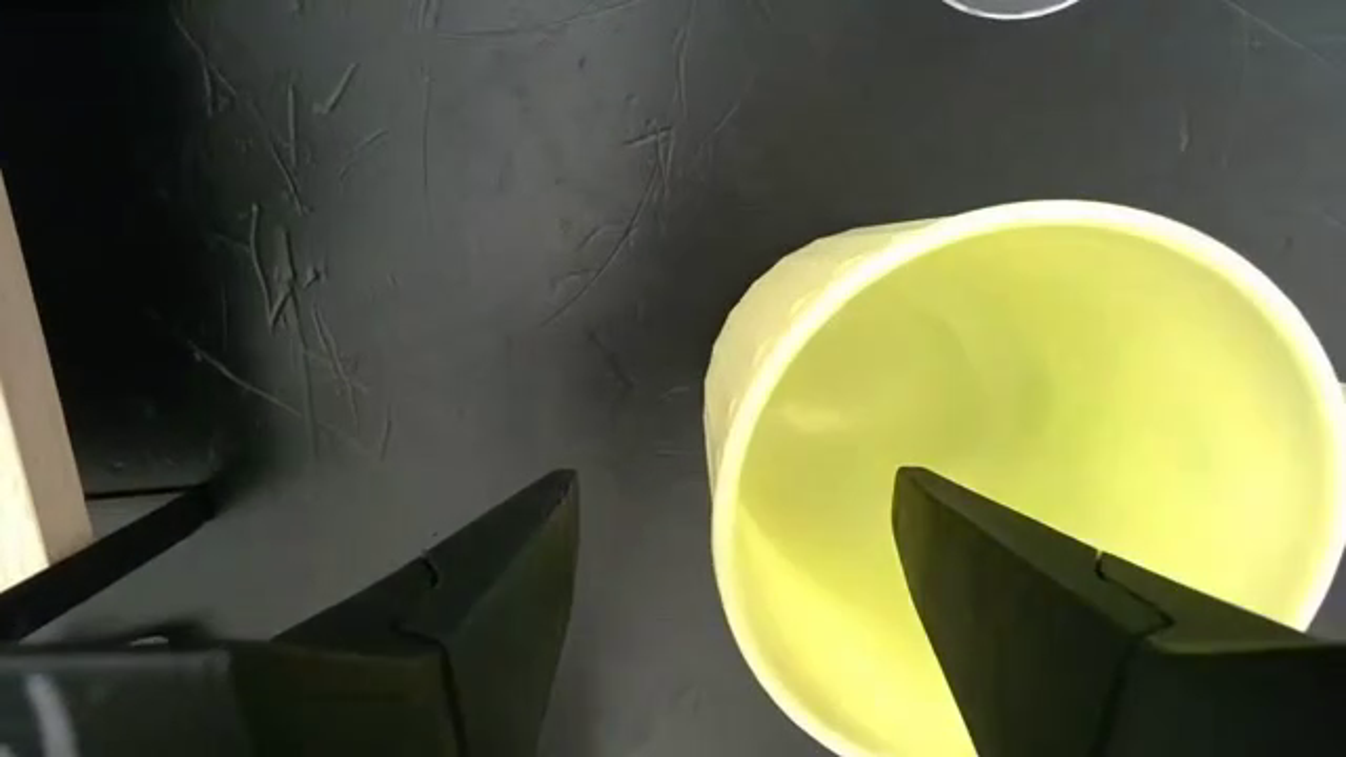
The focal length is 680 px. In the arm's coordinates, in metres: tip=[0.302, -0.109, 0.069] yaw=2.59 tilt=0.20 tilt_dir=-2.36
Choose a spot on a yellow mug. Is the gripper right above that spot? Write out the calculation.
Yellow mug: at (1010, 421)
Going straight down, the gripper lands at: (741, 504)
Offset right in the image ≈ 0.075 m
Offset up in the image ≈ 0.000 m
Image right, in the arm's axes = (cos(yaw), sin(yaw)) = (cos(2.59), sin(2.59)) = (-0.852, 0.524)
Image up, in the arm's axes = (-sin(yaw), cos(yaw)) = (-0.524, -0.852)
Move = offset right * image right + offset up * image up = 0.075 * (-0.852, 0.524) + 0.000 * (-0.524, -0.852) = (-0.064, 0.039) m
Target = tip + move = (0.302, -0.109) + (-0.064, 0.039) = (0.238, -0.070) m
Distance to move = sqrt((-0.064)^2 + 0.039^2) = 0.075 m
Lined up (within 0.02 m)? 0.075 >= 0.02, so no
